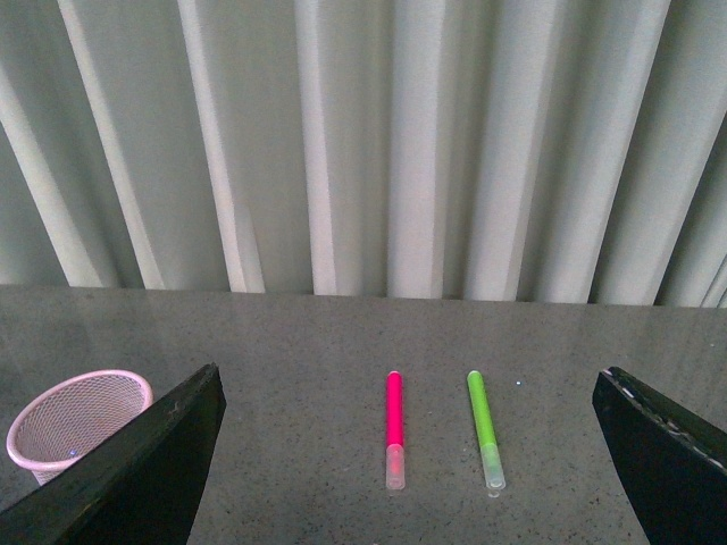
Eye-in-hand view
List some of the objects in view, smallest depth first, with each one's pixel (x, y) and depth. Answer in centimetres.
pink plastic basket: [70, 419]; 36.0 cm
green marker: [494, 477]; 38.3 cm
pink marker: [394, 403]; 45.3 cm

